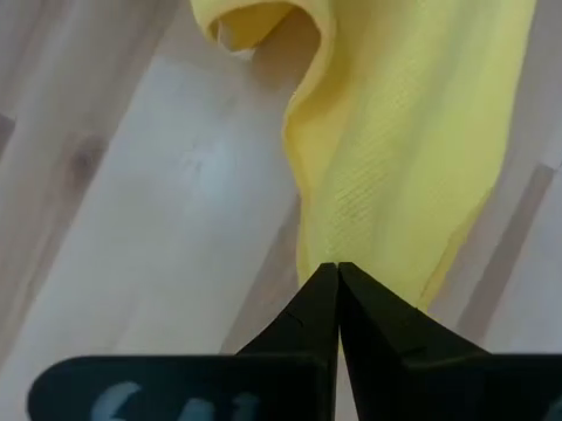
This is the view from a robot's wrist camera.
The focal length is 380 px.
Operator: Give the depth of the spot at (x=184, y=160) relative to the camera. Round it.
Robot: I'd estimate 0.17 m.
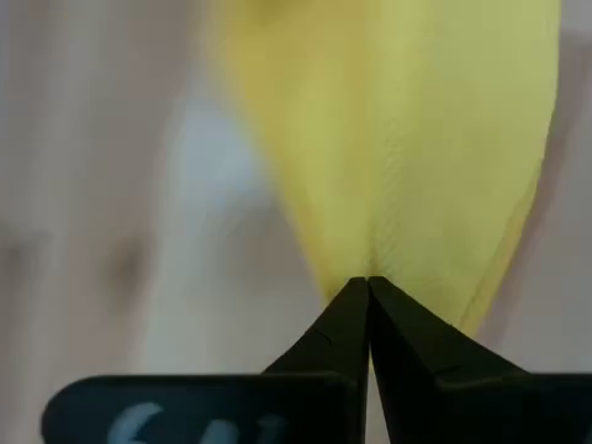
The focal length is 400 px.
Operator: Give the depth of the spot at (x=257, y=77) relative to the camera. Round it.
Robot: I'd estimate 0.13 m.
